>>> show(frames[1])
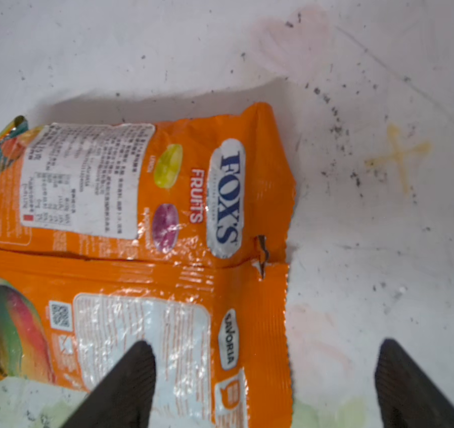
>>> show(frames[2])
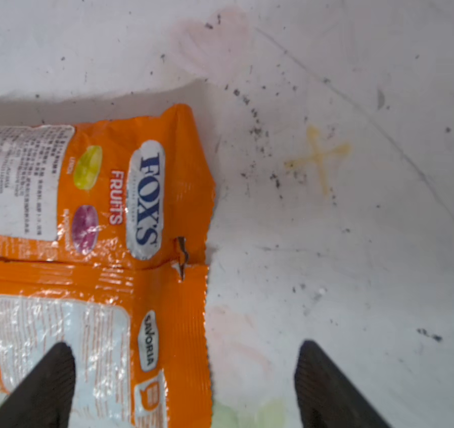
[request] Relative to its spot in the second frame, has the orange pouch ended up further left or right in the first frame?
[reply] right
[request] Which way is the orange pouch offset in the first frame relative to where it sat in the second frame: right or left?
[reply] right
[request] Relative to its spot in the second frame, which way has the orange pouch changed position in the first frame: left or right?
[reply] right
